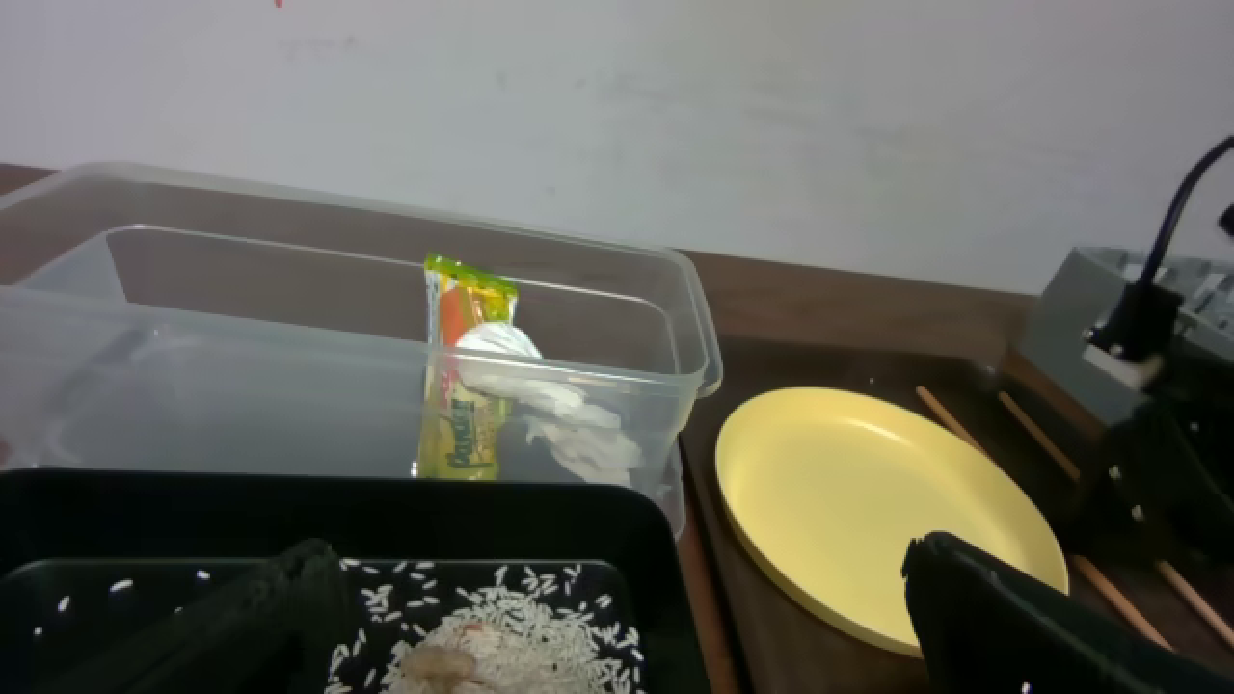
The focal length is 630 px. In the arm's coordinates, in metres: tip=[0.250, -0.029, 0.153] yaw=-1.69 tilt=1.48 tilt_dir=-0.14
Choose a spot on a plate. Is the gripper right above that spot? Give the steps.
Plate: pixel (851, 479)
Going straight down, the gripper lands: below the image
Offset right in the image: about 0.168 m
Offset up in the image: about 0.209 m
Image right, in the arm's axes = (cos(yaw), sin(yaw)) = (cos(-1.69), sin(-1.69)) = (-0.119, -0.993)
Image up, in the arm's axes = (-sin(yaw), cos(yaw)) = (0.993, -0.119)
Move = offset right * image right + offset up * image up = 0.168 * (-0.119, -0.993) + 0.209 * (0.993, -0.119) = (0.188, -0.192) m
New position = tip + move = (0.250, -0.029) + (0.188, -0.192) = (0.438, -0.221) m
Distance to move = sqrt(0.188^2 + (-0.192)^2) = 0.269 m
Lined up (within 0.02 m)? 0.269 >= 0.02, so no
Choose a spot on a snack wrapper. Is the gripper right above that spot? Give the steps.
Snack wrapper: pixel (473, 297)
Going straight down, the gripper lands: below the image
Offset right in the image: about -0.064 m
Offset up in the image: about 0.243 m
Image right, in the arm's axes = (cos(yaw), sin(yaw)) = (cos(-1.69), sin(-1.69)) = (-0.119, -0.993)
Image up, in the arm's axes = (-sin(yaw), cos(yaw)) = (0.993, -0.119)
Move = offset right * image right + offset up * image up = -0.064 * (-0.119, -0.993) + 0.243 * (0.993, -0.119) = (0.249, 0.035) m
New position = tip + move = (0.250, -0.029) + (0.249, 0.035) = (0.499, 0.006) m
Distance to move = sqrt(0.249^2 + 0.035^2) = 0.251 m
Lined up (within 0.02 m)? 0.251 >= 0.02, so no
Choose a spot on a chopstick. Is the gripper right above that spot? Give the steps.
Chopstick: pixel (1115, 598)
Going straight down, the gripper lands: below the image
Offset right in the image: about 0.291 m
Offset up in the image: about 0.143 m
Image right, in the arm's axes = (cos(yaw), sin(yaw)) = (cos(-1.69), sin(-1.69)) = (-0.119, -0.993)
Image up, in the arm's axes = (-sin(yaw), cos(yaw)) = (0.993, -0.119)
Move = offset right * image right + offset up * image up = 0.291 * (-0.119, -0.993) + 0.143 * (0.993, -0.119) = (0.107, -0.306) m
New position = tip + move = (0.250, -0.029) + (0.107, -0.306) = (0.357, -0.335) m
Distance to move = sqrt(0.107^2 + (-0.306)^2) = 0.324 m
Lined up (within 0.02 m)? 0.324 >= 0.02, so no
